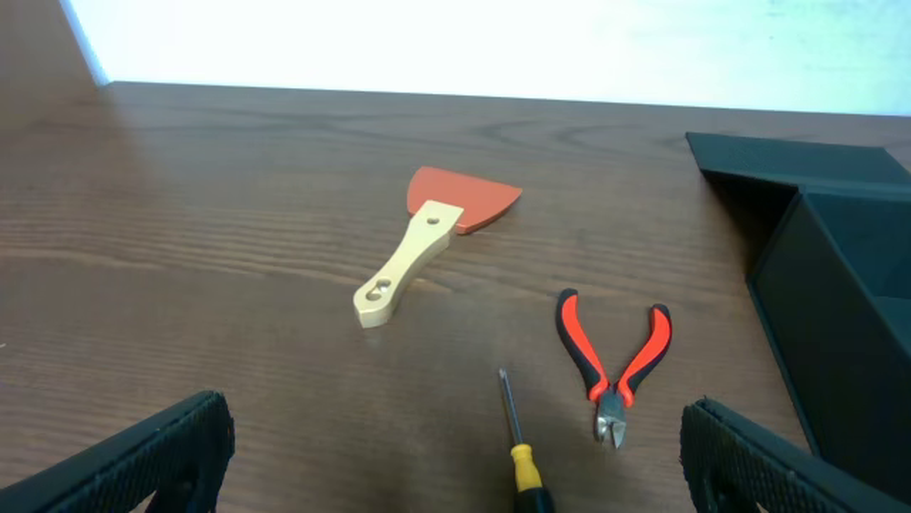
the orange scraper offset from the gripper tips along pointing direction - 29.7 cm
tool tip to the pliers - 18.5 cm
